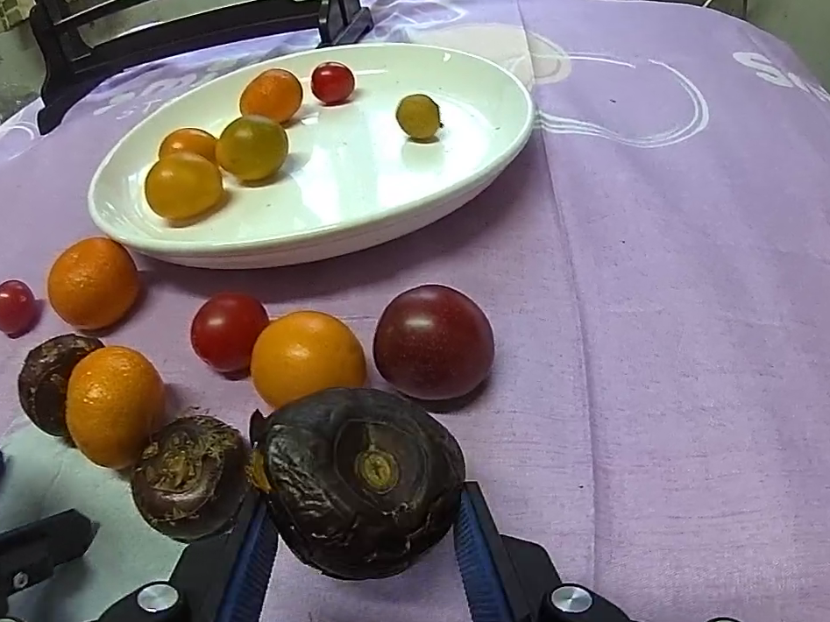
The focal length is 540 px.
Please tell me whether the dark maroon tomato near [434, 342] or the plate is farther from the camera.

The plate, by depth.

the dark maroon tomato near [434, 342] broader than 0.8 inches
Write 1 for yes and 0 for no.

1

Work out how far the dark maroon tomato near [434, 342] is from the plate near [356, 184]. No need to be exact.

My estimate is 6 inches.

